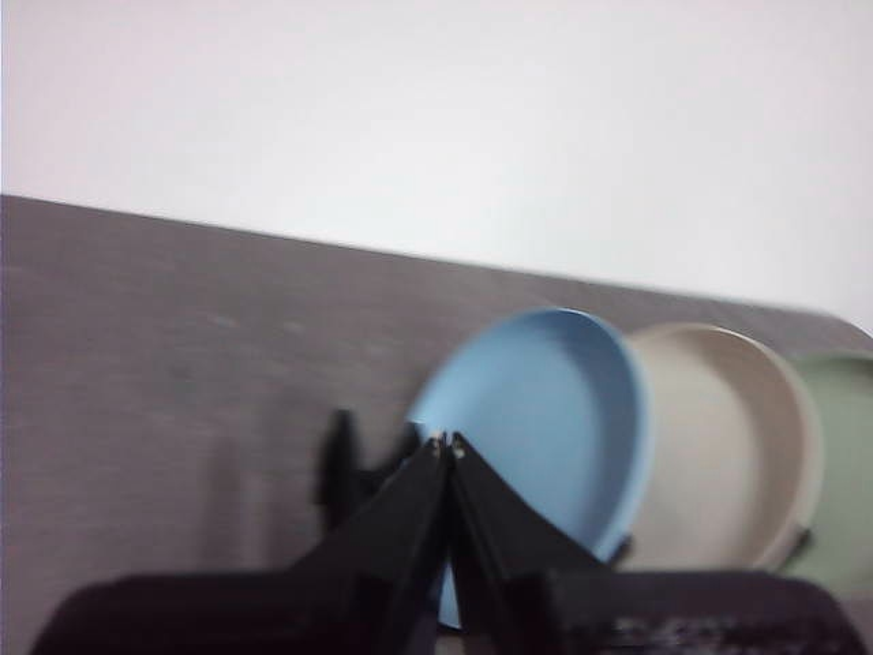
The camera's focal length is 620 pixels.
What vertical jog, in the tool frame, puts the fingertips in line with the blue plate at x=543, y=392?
Down 107 mm.
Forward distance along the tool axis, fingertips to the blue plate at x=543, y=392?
245 mm.
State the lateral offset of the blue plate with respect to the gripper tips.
Right 62 mm.
